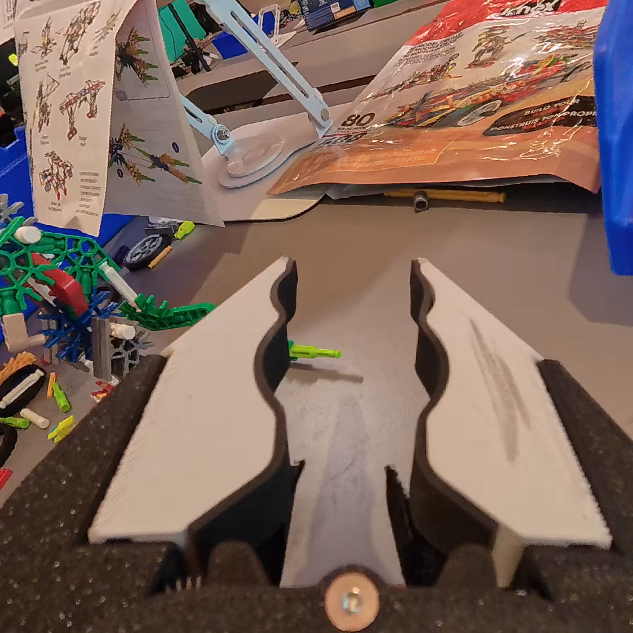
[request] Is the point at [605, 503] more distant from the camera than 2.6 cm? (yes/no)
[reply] yes
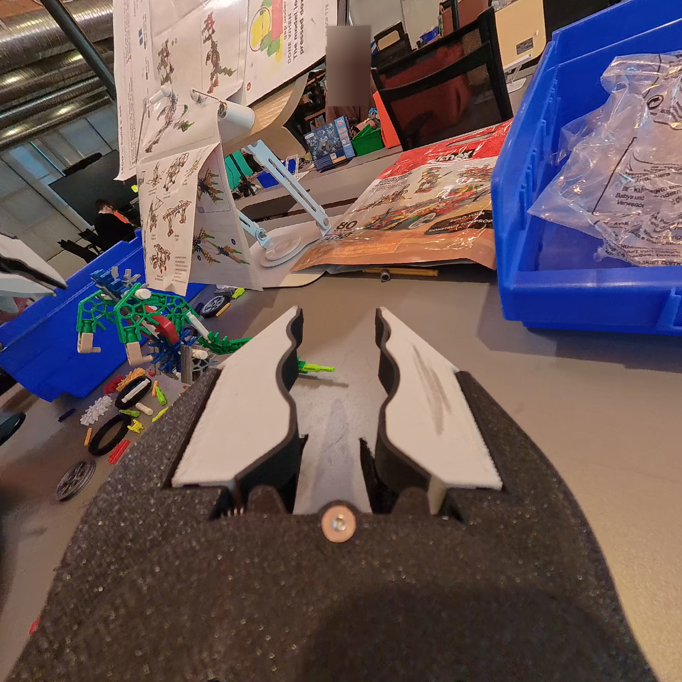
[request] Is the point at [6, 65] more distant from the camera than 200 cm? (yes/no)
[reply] yes
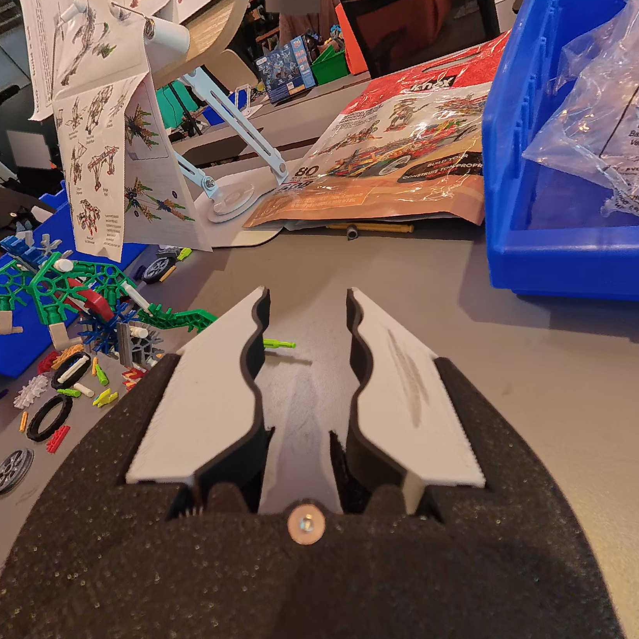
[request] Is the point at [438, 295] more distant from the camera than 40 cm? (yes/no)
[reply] no
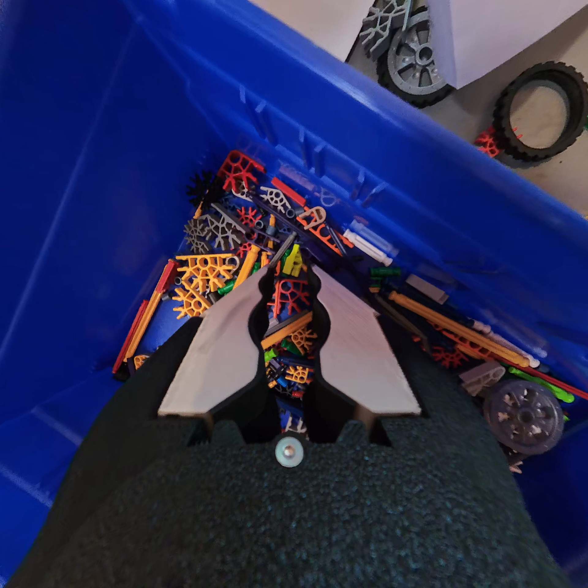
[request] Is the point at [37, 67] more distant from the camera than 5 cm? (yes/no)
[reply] yes
